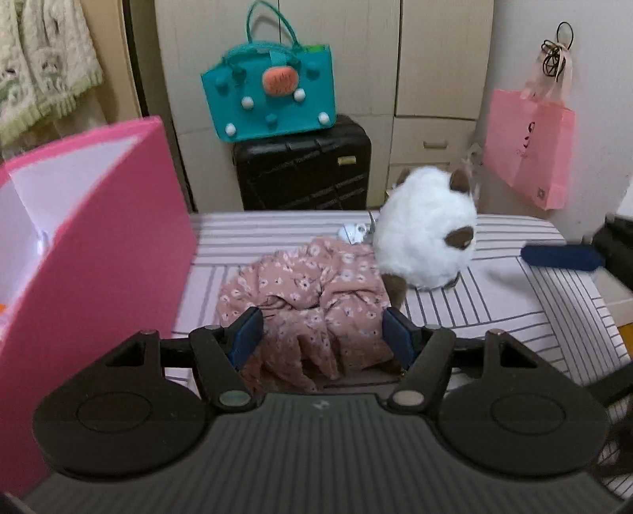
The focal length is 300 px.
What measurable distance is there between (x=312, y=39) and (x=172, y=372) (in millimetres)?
848

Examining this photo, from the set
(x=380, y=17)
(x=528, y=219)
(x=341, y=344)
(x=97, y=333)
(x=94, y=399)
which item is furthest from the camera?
(x=380, y=17)

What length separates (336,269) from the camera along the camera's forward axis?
160 millimetres

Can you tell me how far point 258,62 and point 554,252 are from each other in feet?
2.123

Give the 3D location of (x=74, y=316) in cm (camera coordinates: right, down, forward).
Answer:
(-9.3, 2.8, 8.0)

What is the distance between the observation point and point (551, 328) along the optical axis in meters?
0.167

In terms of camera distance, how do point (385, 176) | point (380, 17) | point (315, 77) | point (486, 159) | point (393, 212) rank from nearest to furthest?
point (393, 212) → point (315, 77) → point (380, 17) → point (486, 159) → point (385, 176)

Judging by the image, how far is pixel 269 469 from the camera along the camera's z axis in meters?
0.039

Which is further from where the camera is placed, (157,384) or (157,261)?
(157,261)

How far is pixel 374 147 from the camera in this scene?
37.92 inches

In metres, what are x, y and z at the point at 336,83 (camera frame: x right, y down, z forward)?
(0.051, -0.480, 0.794)

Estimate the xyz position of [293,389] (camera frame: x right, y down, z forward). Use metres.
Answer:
(-0.013, 0.074, 0.136)

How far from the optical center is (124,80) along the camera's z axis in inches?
28.92

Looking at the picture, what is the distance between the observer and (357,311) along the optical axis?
14.7cm

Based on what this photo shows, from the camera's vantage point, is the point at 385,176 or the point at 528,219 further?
the point at 385,176

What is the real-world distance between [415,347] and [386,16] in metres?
0.906

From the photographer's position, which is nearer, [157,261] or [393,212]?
[157,261]

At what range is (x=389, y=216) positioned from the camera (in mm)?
181

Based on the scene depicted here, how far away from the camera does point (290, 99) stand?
63.2 centimetres

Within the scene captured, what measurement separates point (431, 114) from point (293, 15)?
555 millimetres

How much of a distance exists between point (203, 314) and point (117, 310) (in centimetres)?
7.5

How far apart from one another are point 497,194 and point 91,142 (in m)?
1.029

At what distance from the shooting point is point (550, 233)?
0.818 ft
